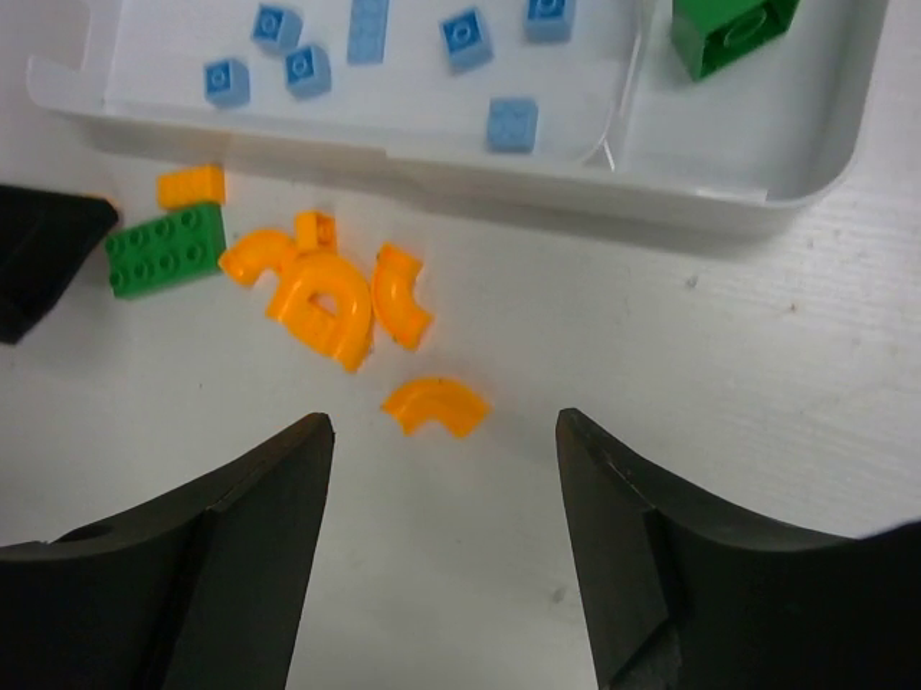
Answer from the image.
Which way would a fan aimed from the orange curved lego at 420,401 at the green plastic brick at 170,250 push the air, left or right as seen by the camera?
left
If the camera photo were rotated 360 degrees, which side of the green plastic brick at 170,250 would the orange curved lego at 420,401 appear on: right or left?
right
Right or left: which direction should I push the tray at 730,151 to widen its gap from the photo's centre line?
right
